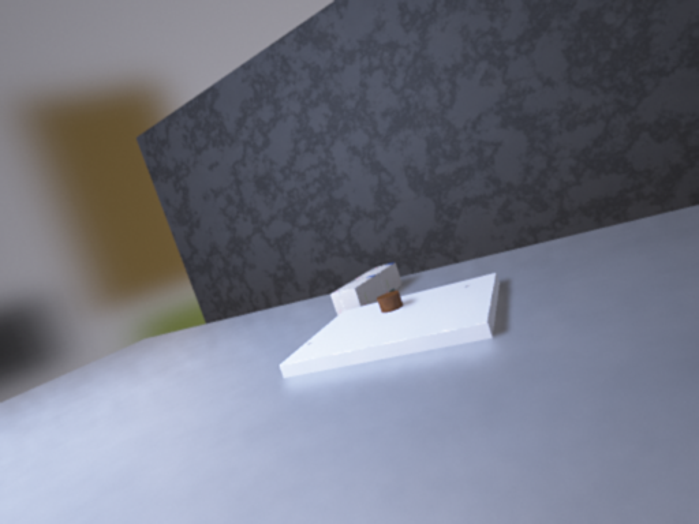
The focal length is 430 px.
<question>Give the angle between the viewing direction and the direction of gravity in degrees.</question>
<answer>around 85°</answer>
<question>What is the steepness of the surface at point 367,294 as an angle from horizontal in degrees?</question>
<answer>around 90°</answer>
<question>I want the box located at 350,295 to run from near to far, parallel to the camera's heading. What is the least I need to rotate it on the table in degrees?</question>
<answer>around 31°</answer>
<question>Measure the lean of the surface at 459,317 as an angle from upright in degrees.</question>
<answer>around 90°</answer>
